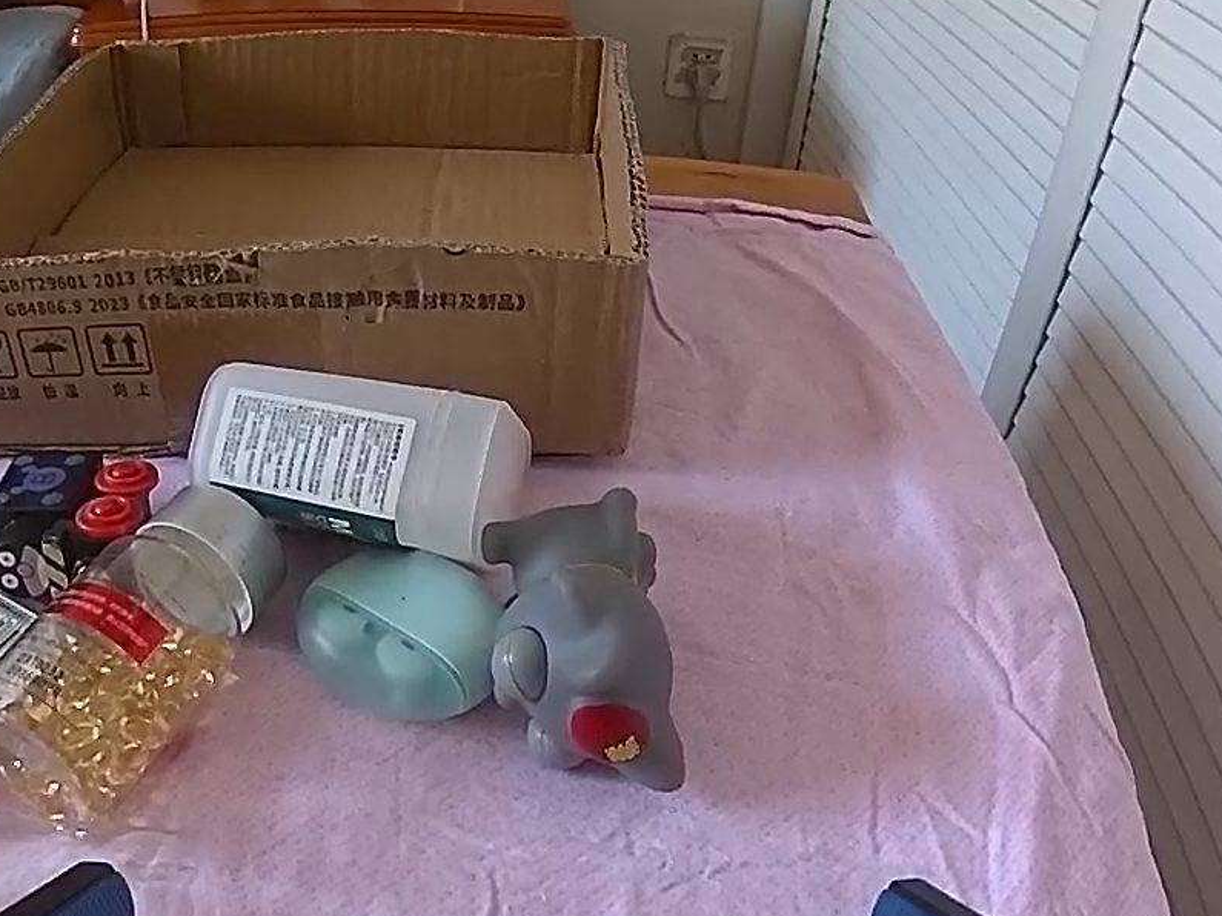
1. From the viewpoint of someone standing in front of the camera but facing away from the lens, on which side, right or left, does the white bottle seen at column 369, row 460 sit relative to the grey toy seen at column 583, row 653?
left
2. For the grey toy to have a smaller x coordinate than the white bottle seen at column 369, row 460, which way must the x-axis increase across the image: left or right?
left
